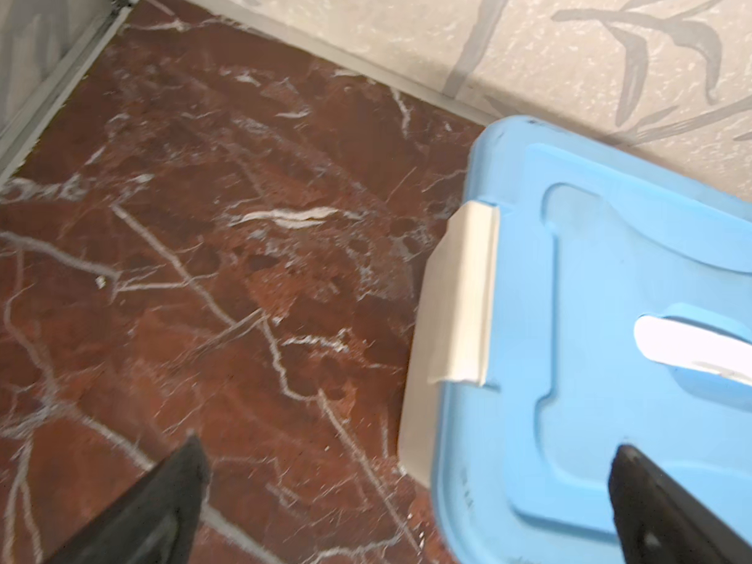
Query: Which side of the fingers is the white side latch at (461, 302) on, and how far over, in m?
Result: Looks like 0.031 meters to the right.
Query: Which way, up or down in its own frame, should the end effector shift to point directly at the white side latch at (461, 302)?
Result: You'd move down.
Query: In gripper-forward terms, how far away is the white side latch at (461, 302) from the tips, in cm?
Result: That'd be 11.5 centimeters.
